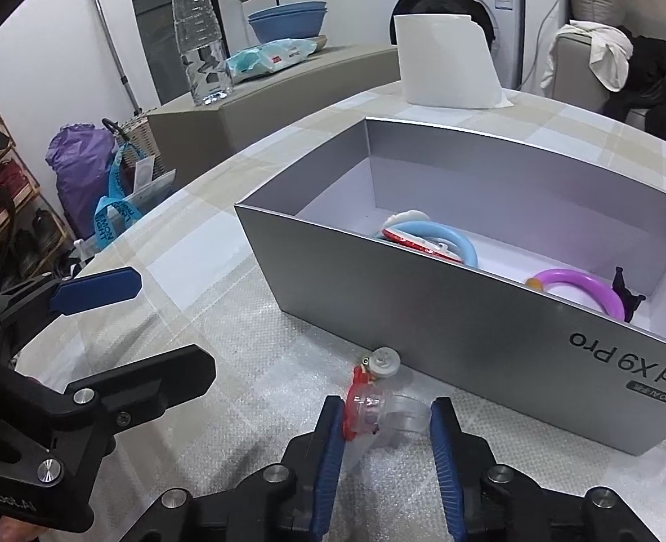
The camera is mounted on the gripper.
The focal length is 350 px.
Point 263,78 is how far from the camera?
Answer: 47.4 cm
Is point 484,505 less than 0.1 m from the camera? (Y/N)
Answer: Y
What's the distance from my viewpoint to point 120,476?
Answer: 12.1 cm
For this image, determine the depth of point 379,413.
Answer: 10.9 cm
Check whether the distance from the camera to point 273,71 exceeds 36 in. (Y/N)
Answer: N
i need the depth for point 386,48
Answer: 53.8 cm
